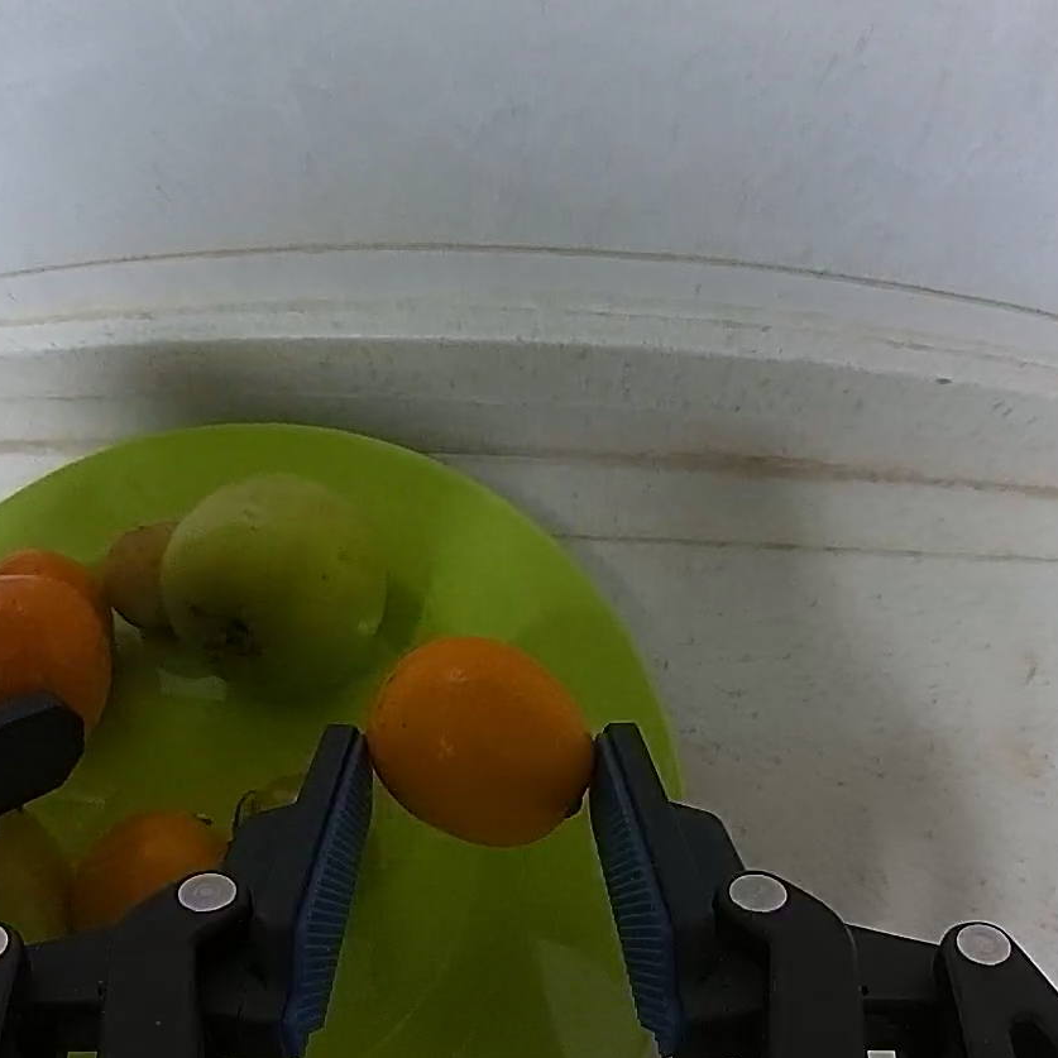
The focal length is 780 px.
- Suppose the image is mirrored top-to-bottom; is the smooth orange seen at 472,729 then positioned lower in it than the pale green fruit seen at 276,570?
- No.
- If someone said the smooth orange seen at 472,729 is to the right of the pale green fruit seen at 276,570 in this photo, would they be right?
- Yes.
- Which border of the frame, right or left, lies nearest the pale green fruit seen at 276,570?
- Left.
